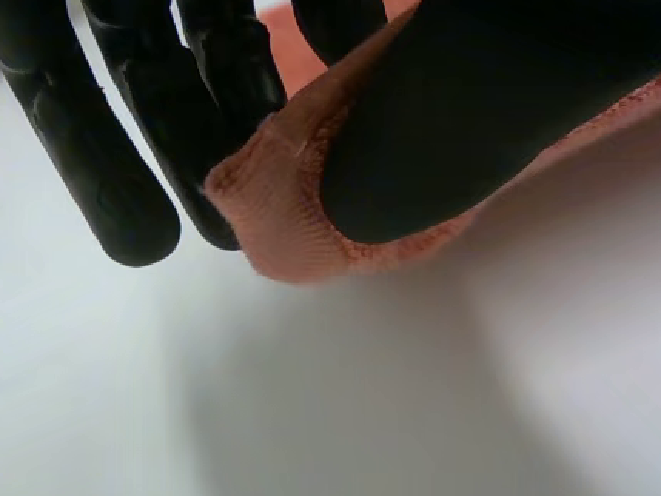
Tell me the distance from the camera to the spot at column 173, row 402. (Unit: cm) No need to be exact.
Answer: 23 cm
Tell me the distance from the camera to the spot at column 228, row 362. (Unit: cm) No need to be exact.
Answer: 23 cm
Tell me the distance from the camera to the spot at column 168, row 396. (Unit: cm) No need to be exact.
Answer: 23 cm
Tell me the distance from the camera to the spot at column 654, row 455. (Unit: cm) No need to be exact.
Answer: 15 cm
